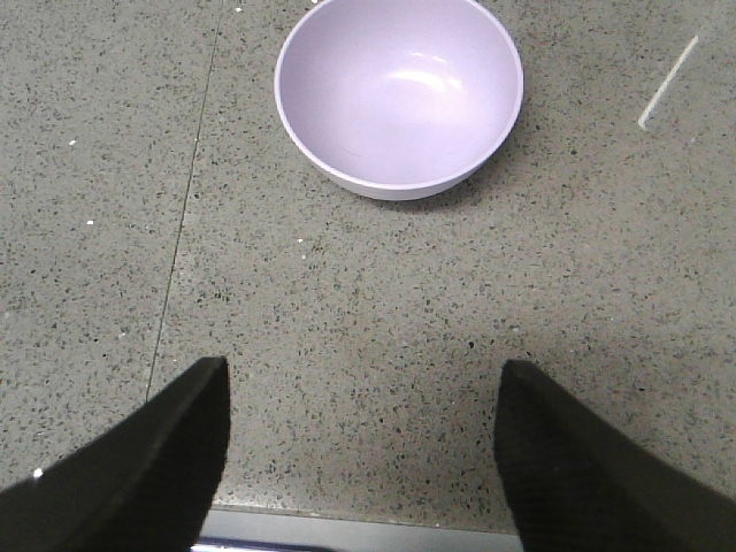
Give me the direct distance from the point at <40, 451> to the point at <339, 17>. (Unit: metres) 0.291 metres
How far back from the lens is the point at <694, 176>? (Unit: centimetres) 35.0 centimetres
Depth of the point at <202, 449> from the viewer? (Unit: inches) 3.9 inches
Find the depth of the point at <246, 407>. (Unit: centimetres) 31.0 centimetres
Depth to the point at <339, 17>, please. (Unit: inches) 13.2 inches
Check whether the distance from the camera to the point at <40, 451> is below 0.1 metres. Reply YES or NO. NO
